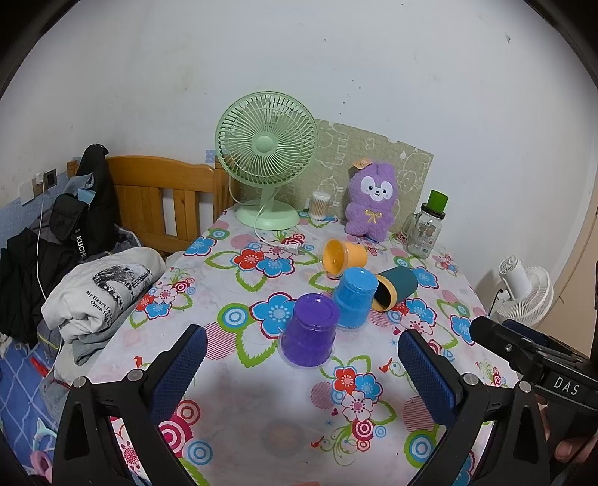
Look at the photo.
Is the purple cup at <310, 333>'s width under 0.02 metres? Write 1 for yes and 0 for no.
0
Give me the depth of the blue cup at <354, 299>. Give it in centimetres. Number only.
30.8
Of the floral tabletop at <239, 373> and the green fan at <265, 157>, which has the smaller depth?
floral tabletop
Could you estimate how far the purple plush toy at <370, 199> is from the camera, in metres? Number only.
0.573
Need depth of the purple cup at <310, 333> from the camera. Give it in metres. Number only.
0.242
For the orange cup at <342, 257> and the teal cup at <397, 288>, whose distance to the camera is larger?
orange cup
